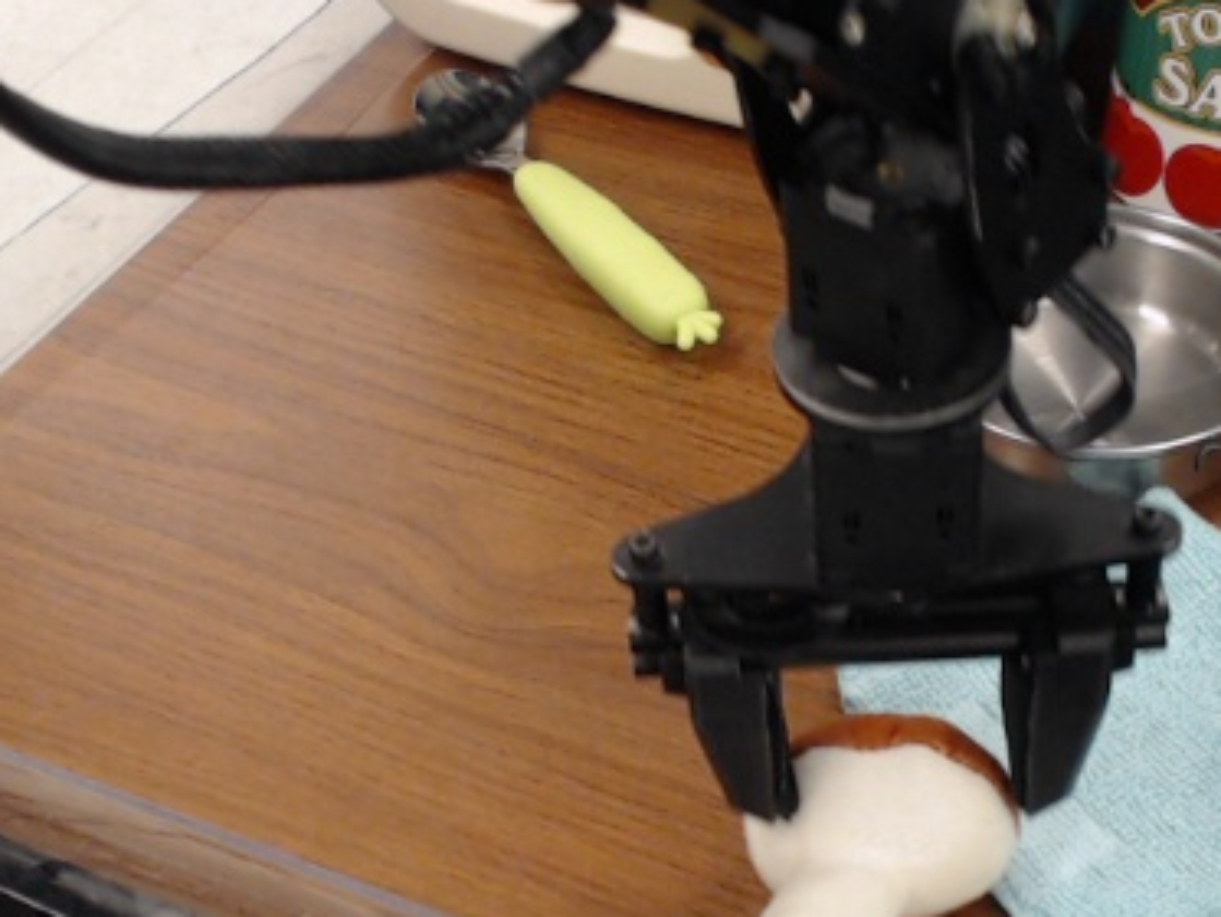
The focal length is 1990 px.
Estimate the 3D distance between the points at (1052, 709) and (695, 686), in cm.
6.8
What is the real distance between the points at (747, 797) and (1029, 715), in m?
0.058
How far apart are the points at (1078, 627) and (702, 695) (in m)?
0.071
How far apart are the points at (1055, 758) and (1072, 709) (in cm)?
1.5
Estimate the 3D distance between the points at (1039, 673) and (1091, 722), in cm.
1.9
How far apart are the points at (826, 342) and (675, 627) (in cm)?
7.4
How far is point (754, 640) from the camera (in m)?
0.372
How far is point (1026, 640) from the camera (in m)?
0.376
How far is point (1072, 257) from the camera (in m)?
0.323
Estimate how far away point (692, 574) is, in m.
0.359
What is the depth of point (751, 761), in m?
0.384
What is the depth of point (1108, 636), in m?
0.365
